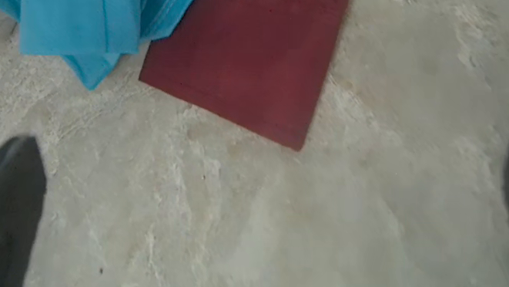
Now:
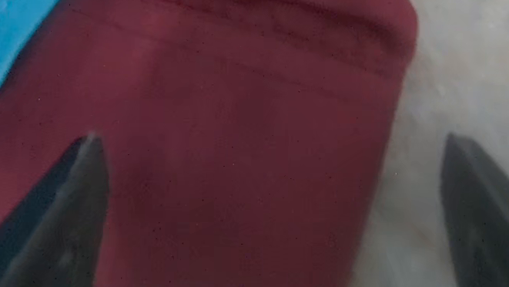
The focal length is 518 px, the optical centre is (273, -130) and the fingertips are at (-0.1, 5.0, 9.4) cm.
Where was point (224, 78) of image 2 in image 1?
[271, 17]
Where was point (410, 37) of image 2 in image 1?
[346, 0]
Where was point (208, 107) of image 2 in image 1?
[264, 29]
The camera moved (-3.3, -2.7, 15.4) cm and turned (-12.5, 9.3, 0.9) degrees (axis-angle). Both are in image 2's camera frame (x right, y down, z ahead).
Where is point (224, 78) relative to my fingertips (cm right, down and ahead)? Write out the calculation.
Same point in image 1: (271, 17)
Lens distortion: small
Corrected for the turn = (271, 17) rotated by (12.5, -9.3, -0.9) degrees = (189, -98)
Parallax in y = -98 - 78 = -176 px
Pixels from centre = -98 - (-130) = 32 px
Depth = (focal length * move down - pixels from centre * move ahead) / parallax = (518 * (-2.7) - 32 * 15.4) / (-176) = (-1398.6 - 492.8) / (-176) = -1891.4 / (-176) = 10.7 cm
Right of the camera ~ -1.0 cm
Down from the camera ~ 4.0 cm
Offset = (right, down, depth) - fingertips = (-1.0, 4.0, 10.7) - (-0.1, 5.0, 9.4) = (-0.9, -1.0, 1.3) cm
Would the fingertips close on that exact spot? no
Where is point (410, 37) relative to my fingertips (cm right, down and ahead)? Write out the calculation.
Same point in image 1: (346, 0)
Lens distortion: small
Corrected for the turn = (346, 0) rotated by (12.5, -9.3, -0.9) degrees = (261, -117)
Parallax in y = -117 - 37 = -154 px
Pixels from centre = -117 - (-130) = 13 px
Depth = (focal length * move down - pixels from centre * move ahead) / parallax = (518 * (-2.7) - 13 * 15.4) / (-154) = (-1398.6 - 200.2) / (-154) = -1598.8 / (-154) = 10.4 cm
Right of the camera ~ 2.8 cm
Down from the camera ~ 3.1 cm
Offset = (right, down, depth) - fingertips = (2.8, 3.1, 10.4) - (-0.1, 5.0, 9.4) = (2.9, -1.9, 1.0) cm
Would the fingertips close on that exact spot? no
